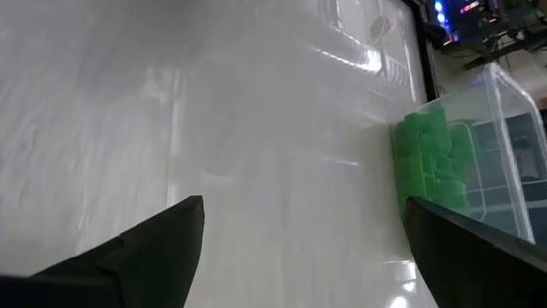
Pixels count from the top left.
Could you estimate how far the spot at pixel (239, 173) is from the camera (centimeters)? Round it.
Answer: 30 centimeters.
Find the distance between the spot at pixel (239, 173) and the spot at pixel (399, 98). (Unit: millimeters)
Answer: 357 millimeters.
